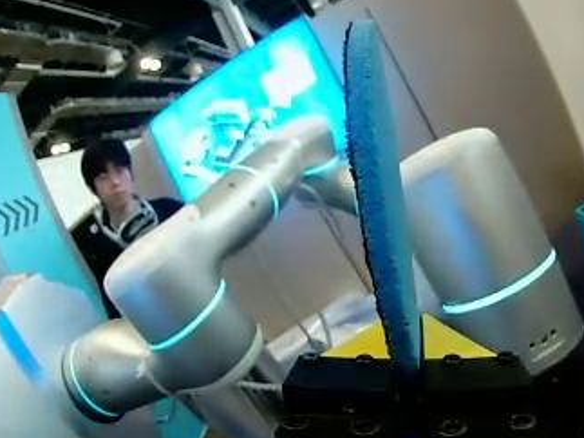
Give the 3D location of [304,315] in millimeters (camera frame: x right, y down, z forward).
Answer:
(57, 595, 2319)

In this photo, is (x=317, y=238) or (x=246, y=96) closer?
(x=246, y=96)

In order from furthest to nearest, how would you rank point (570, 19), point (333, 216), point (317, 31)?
point (333, 216), point (317, 31), point (570, 19)

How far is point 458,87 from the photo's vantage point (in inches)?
65.68

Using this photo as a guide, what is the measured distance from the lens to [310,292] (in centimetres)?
231.2

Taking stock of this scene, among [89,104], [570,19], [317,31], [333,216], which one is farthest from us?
[89,104]

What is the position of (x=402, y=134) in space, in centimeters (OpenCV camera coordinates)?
(57.8, -44.7, 192.3)

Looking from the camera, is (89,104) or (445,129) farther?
(89,104)

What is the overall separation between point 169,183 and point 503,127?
1972 mm

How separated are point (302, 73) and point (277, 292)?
1265 millimetres

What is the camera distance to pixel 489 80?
1550 mm

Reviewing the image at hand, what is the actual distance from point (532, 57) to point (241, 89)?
138.4 cm

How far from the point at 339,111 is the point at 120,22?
528.0 centimetres

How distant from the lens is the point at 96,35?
525.2 cm

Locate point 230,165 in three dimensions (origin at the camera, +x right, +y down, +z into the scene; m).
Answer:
(-0.317, -0.258, 1.902)

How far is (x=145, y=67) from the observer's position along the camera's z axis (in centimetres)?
620.8

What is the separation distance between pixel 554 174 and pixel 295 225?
1464 mm

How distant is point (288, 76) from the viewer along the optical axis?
1.656m

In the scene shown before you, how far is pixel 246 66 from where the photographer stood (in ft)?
5.559

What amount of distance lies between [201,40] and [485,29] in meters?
5.923

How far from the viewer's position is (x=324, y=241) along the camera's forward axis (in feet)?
7.500

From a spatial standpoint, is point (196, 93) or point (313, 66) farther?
point (196, 93)

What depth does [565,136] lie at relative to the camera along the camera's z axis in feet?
4.691
